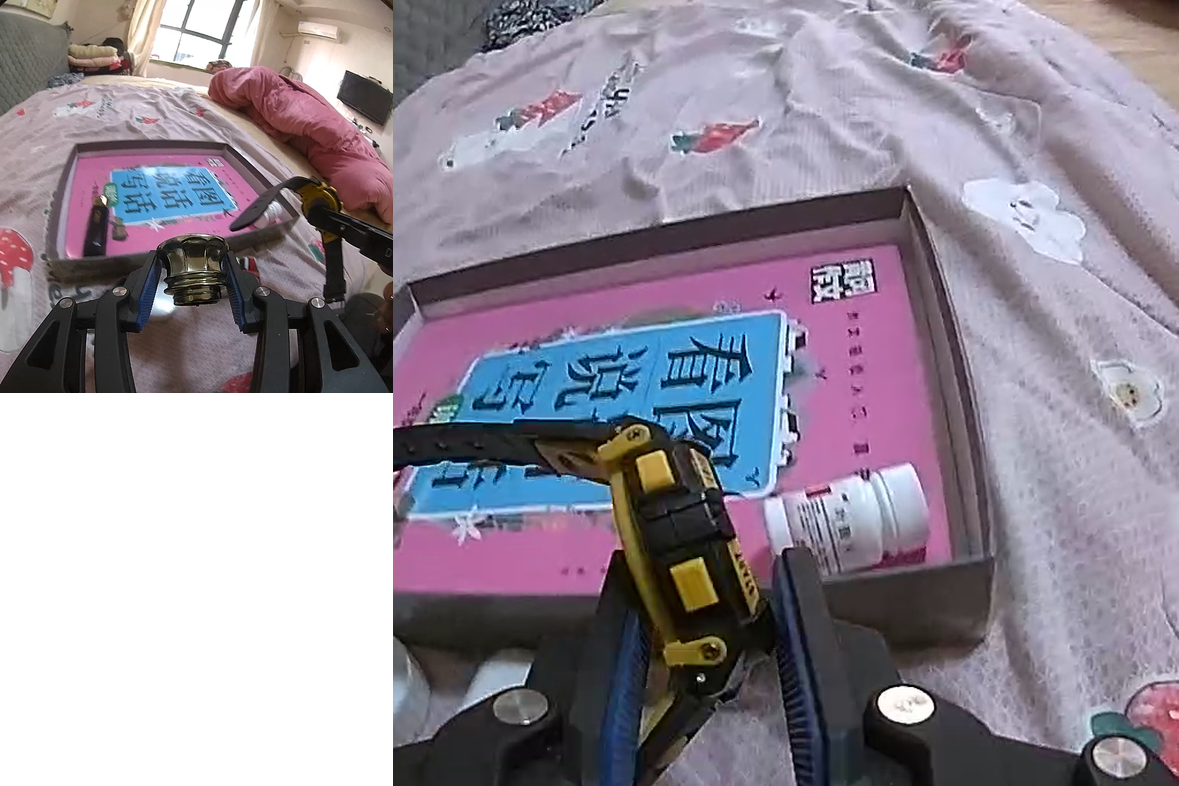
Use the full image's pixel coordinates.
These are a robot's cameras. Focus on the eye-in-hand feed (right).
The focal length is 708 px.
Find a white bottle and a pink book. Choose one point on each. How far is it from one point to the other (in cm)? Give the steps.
White bottle: at (851, 511), depth ≈ 19.4 cm
Pink book: at (678, 390), depth ≈ 29.9 cm
Gap across the image ≈ 6.3 cm
Depth gap = 29.9 - 19.4 = 10.5 cm
Straight-line distance = √(gap across the image² + depth gap²) = √(6.3² + 10.5²) = 12.2 cm
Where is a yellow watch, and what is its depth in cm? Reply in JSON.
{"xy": [681, 515], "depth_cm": 10.4}
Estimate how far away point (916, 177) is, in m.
0.391
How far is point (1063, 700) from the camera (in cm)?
16.1
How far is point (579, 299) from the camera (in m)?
0.384
